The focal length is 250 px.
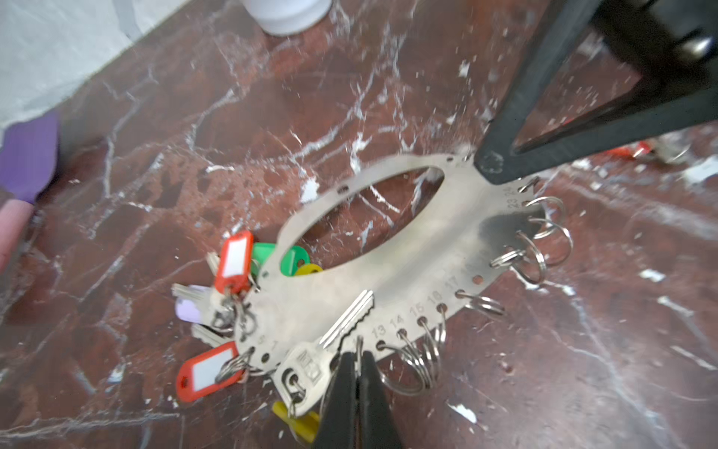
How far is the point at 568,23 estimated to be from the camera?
0.263 feet

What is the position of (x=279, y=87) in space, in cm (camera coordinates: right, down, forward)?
(-7.7, -12.4, 24.6)

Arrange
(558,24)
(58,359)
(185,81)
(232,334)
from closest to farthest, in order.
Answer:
(558,24), (232,334), (58,359), (185,81)

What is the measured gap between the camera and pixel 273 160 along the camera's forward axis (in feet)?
0.694

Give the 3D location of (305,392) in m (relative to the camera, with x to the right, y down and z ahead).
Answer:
(-0.028, 0.083, 0.133)

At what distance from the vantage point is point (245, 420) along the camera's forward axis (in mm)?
142

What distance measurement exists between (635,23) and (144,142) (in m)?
0.352

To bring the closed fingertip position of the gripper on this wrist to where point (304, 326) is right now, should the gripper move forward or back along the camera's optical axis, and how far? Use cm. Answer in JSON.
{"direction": "forward", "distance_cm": 5.1}

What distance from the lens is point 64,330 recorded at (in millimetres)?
190

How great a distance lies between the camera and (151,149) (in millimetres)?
250

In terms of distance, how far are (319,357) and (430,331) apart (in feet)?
0.202

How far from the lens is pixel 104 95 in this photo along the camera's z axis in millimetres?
306

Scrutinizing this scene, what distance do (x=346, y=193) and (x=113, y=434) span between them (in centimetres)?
20.2

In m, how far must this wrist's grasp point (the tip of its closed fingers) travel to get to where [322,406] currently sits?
0.056

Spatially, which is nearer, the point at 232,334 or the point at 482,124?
the point at 232,334

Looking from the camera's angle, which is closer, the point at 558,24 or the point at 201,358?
the point at 558,24

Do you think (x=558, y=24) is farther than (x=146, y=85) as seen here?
No

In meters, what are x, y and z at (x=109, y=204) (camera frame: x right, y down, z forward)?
(-0.229, -0.016, 0.232)

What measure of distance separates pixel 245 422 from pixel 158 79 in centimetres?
34.9

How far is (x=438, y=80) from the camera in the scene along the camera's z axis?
0.684 ft

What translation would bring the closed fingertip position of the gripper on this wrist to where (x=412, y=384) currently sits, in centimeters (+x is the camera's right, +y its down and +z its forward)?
(3.0, 2.8, 3.8)

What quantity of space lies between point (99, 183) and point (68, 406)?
18.1 cm

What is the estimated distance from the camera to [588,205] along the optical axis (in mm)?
149

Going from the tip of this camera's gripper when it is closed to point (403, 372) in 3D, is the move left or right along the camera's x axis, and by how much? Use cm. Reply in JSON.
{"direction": "right", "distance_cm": 2.5}

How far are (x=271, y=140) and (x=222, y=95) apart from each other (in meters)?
0.094

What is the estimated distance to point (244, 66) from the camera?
271 millimetres

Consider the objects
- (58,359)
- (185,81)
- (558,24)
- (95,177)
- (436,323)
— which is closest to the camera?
(558,24)
